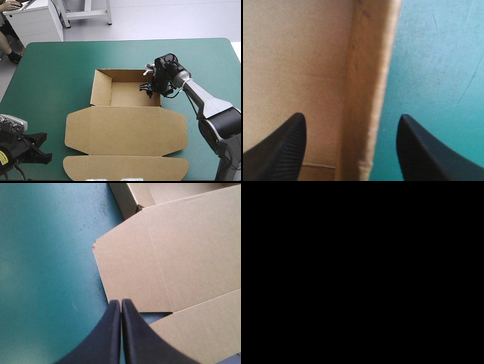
Input: With depth held fixed, what translation aligns the gripper with the teal-green cover at (439,45)? Measure in centimeters. Round it.
Output: 7cm to the right, 4cm up
Input: How far off is the teal-green cover at (439,45) from whoever took this picture? Measure in centimeters. Round it.
Output: about 16cm
